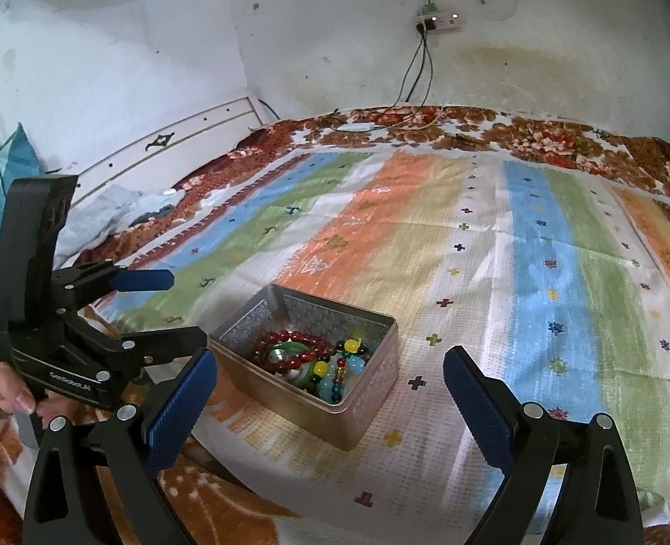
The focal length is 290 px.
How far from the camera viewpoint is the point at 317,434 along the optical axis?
208 mm

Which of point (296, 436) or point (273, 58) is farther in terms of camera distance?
point (273, 58)

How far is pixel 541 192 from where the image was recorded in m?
0.49

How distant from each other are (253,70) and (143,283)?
1.49 m

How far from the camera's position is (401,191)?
577mm

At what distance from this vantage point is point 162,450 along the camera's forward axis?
60mm

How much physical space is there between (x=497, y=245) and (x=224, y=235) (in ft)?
1.64

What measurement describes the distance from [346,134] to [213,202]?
0.58 meters

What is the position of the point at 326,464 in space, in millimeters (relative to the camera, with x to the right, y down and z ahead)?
(-7, 151, 191)

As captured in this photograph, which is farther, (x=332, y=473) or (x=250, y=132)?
(x=250, y=132)

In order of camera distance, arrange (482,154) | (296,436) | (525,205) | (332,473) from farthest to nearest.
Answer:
(482,154)
(525,205)
(296,436)
(332,473)

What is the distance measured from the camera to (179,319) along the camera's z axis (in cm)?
36.5

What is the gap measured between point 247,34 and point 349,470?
5.582ft

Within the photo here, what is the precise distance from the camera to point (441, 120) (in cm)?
92.5

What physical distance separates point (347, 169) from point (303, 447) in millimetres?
668

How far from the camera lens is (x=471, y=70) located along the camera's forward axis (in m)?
0.81

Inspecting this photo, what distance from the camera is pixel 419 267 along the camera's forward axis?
377 millimetres

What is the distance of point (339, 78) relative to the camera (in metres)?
1.08

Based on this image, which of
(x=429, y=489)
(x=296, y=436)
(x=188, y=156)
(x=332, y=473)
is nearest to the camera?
(x=429, y=489)

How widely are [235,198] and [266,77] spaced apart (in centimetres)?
93.3

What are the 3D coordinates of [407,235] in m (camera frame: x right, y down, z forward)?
(0.113, -0.058, 0.443)

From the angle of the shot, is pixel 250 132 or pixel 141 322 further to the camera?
pixel 250 132

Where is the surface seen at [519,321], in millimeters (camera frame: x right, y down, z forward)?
(202, 54, 268)
